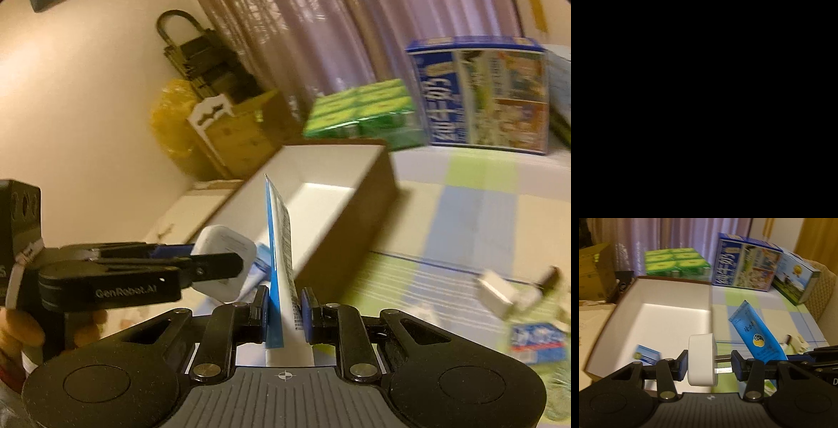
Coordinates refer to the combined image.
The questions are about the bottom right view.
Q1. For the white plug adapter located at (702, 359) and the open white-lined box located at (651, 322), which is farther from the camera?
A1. open white-lined box

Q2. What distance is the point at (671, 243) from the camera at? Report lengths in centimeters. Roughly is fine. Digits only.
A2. 131

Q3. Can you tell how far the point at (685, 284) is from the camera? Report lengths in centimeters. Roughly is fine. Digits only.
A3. 45

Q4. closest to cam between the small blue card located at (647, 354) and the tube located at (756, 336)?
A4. tube

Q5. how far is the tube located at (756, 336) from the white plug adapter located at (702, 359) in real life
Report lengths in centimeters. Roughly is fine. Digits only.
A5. 7

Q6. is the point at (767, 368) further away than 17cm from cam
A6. No

